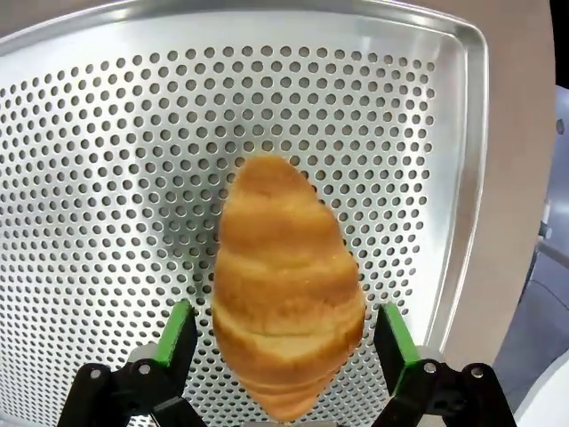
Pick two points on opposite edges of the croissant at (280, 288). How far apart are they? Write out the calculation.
Physical span ≈ 6.3 cm
Edge pixels: (215, 282), (363, 297)
Span in the image = sqrt((363 - 215)^2 + (297 - 282)^2) = 149 px
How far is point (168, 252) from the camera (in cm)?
14.9
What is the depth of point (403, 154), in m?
0.149
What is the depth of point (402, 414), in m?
0.073
